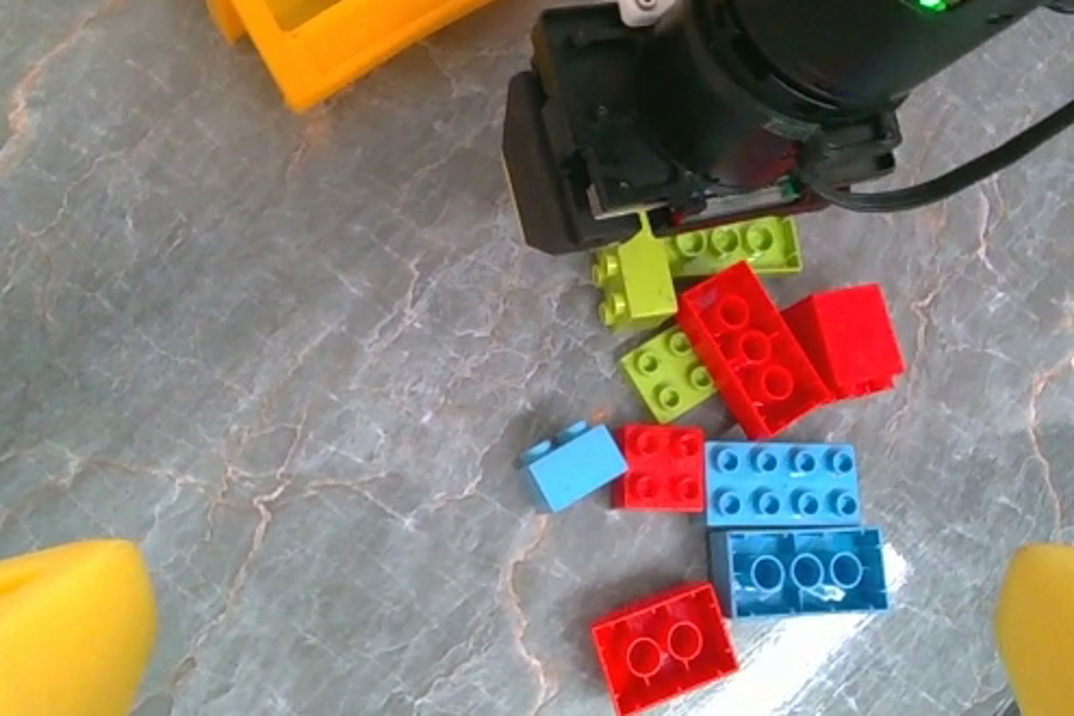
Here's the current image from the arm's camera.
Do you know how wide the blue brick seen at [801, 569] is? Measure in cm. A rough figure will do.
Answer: 3 cm
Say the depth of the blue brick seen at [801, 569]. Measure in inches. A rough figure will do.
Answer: 13 in
